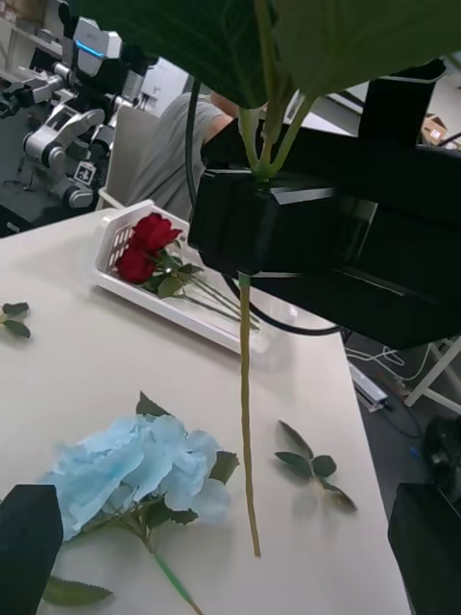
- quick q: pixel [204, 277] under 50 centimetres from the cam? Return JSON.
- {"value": false}
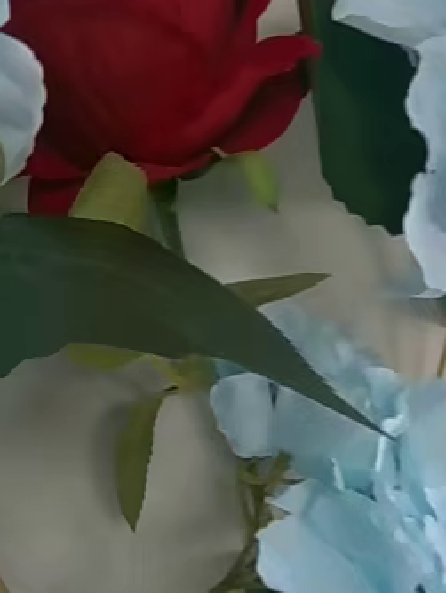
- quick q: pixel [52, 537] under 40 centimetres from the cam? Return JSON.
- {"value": true}
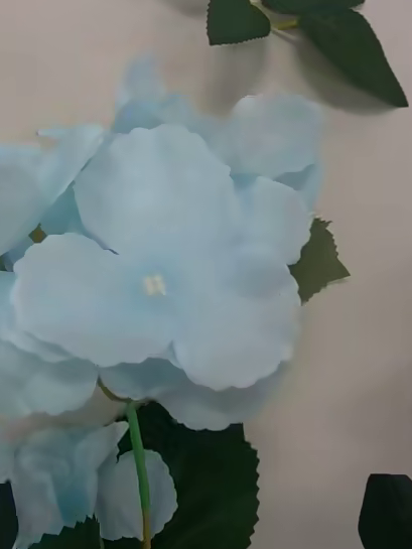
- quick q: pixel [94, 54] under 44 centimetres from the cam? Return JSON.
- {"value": true}
